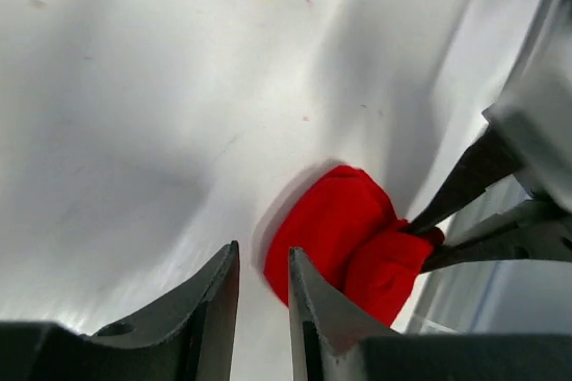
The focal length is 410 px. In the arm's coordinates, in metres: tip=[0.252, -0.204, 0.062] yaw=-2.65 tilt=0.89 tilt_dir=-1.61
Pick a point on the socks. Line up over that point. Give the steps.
Socks: at (339, 229)
Where the gripper would land: (208, 227)
Offset right in the picture ~ 0.072 m
Offset up in the picture ~ -0.006 m
Picture right, in the arm's axes = (cos(yaw), sin(yaw)) = (cos(-2.65), sin(-2.65)) = (-0.882, -0.472)
Picture up, in the arm's axes = (-sin(yaw), cos(yaw)) = (0.472, -0.882)
Move = offset right * picture right + offset up * picture up = 0.072 * (-0.882, -0.472) + (-0.006) * (0.472, -0.882) = (-0.066, -0.029) m
Target = tip + move = (0.252, -0.204) + (-0.066, -0.029) = (0.186, -0.233) m
Distance to move = sqrt((-0.066)**2 + (-0.029)**2) = 0.072 m
Already lined up (within 0.02 m)? 0.072 >= 0.02, so no
